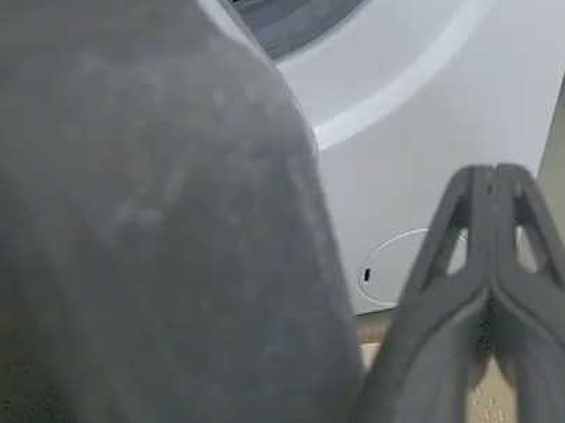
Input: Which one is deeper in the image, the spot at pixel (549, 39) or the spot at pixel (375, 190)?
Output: spot at pixel (375, 190)
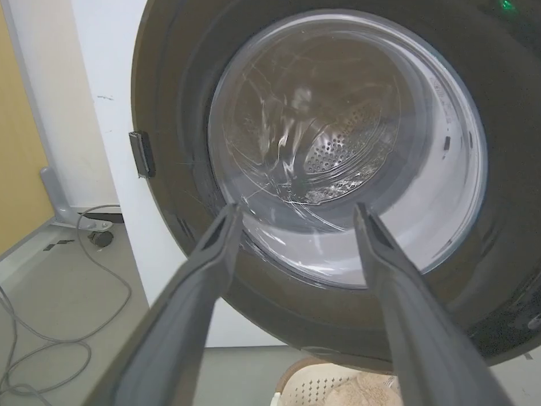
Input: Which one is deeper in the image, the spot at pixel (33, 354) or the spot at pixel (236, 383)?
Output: spot at pixel (33, 354)
